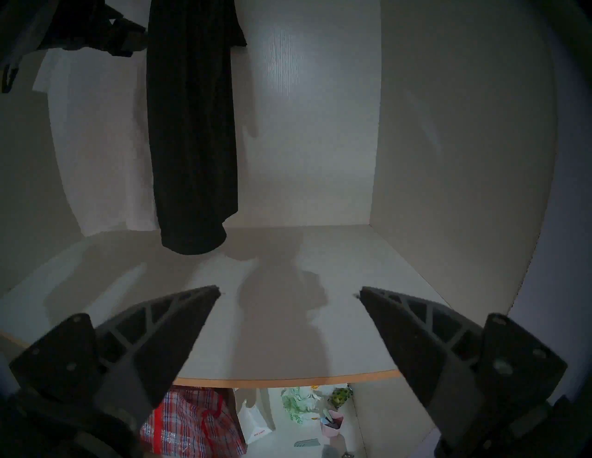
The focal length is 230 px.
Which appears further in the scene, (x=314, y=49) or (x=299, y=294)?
(x=314, y=49)

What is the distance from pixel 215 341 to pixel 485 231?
0.440 meters

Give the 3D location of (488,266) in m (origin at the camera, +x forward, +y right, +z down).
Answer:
(0.295, 0.294, 0.059)

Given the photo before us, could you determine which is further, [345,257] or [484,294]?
[345,257]

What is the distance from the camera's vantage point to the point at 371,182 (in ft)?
2.324

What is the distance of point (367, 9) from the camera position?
1.693 ft

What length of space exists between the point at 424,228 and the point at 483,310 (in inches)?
8.06

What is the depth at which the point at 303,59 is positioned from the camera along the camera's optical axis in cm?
56.5

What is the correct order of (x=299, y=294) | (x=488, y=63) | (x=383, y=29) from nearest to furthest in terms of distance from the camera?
1. (x=488, y=63)
2. (x=299, y=294)
3. (x=383, y=29)

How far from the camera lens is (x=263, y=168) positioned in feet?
2.205

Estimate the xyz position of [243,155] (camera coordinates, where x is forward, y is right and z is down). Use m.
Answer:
(0.653, -0.143, -0.214)

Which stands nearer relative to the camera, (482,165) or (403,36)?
(482,165)

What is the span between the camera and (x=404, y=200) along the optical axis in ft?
1.765

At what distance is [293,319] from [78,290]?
1.567ft

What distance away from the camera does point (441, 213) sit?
1.328 feet

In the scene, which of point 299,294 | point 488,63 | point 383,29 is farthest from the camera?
point 383,29

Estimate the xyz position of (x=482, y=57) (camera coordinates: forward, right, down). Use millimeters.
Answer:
(253, 286, -255)

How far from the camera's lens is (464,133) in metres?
0.329

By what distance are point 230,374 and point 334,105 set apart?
26.42 inches

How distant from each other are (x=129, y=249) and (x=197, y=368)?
1.617ft

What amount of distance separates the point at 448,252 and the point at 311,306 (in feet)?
0.893

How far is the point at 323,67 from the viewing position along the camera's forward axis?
57.6cm

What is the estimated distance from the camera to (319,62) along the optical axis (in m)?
0.571
